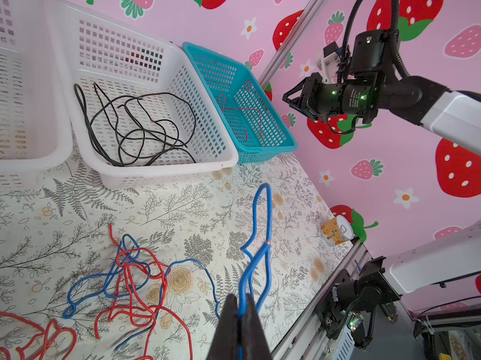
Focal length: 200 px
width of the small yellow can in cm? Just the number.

9.0

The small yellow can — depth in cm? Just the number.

59.5

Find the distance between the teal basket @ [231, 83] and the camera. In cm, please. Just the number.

70.8

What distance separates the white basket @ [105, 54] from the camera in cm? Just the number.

43.1

